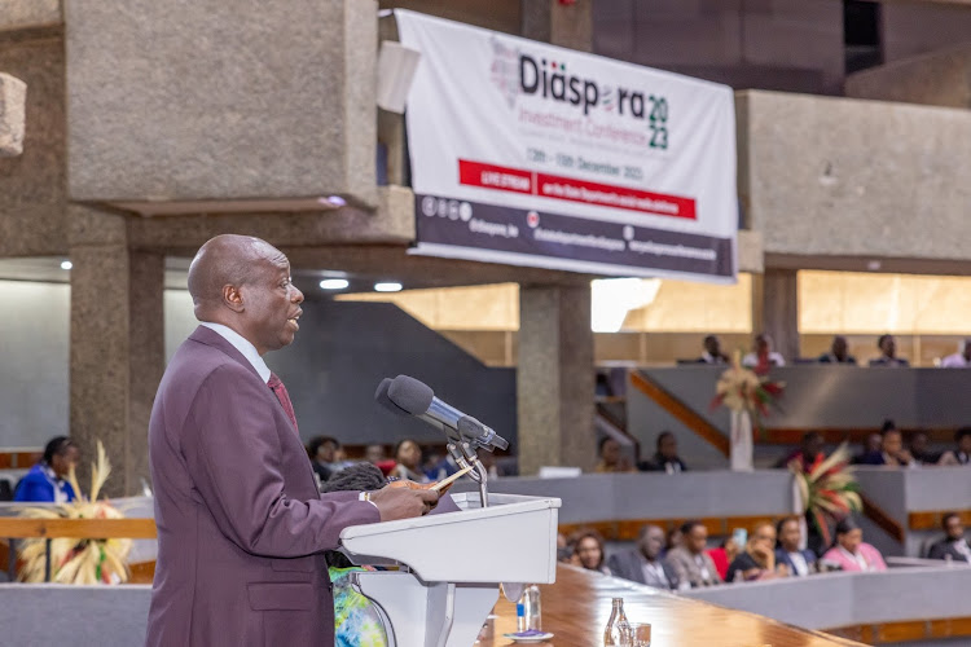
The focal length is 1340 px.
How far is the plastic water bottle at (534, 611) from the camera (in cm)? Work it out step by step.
Edge pixels: (531, 585), (534, 631)
Physical size ≈ 13.7 cm
Size in the image = √((534 − 531)² + (631 − 585)²) = 46 px
Distance from the camera = focal length × physical size / size in the image = 1340 × 13.7 / 46 = 399.1 cm
